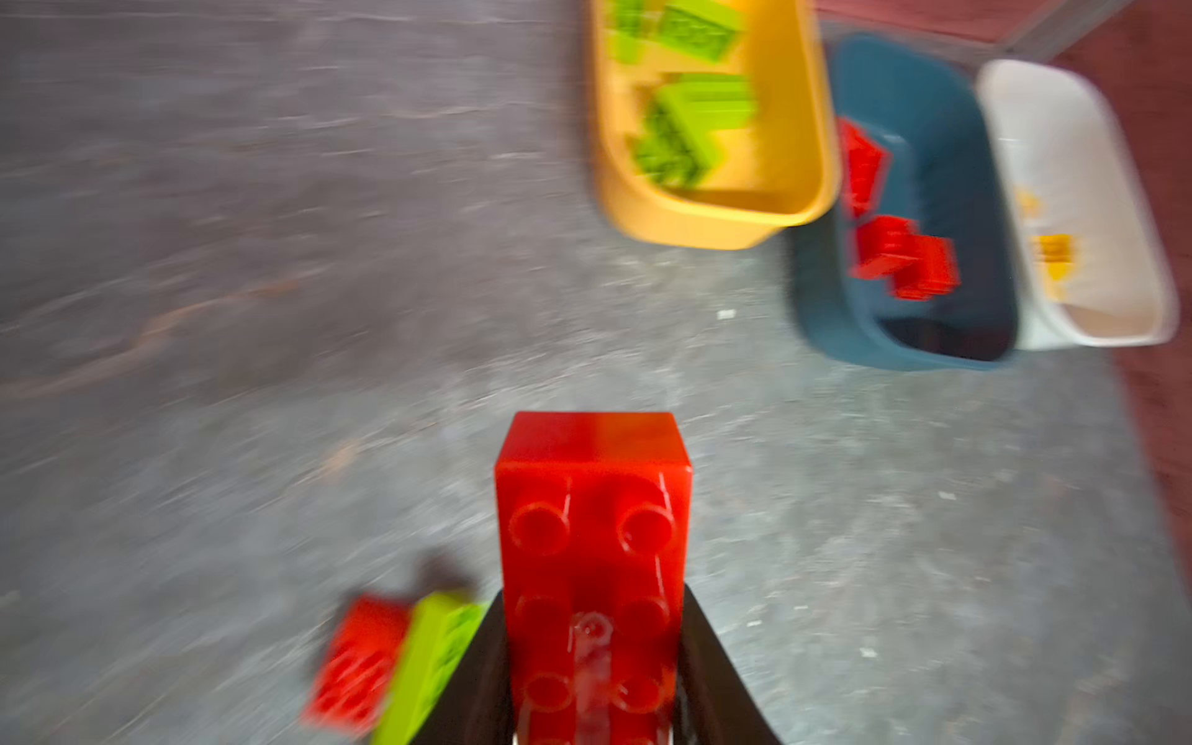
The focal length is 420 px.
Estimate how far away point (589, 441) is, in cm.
7.3
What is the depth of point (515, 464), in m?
0.066
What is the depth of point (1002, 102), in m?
0.413
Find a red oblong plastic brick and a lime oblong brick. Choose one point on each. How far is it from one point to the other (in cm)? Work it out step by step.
Red oblong plastic brick: pixel (593, 472), depth ≈ 6.6 cm
Lime oblong brick: pixel (444, 624), depth ≈ 20.1 cm
Gap across the image ≈ 12.2 cm
Depth gap = 20.1 - 6.6 = 13.5 cm
Distance = sqrt(gap across the image^2 + depth gap^2) = sqrt(12.2^2 + 13.5^2) = 18.2 cm
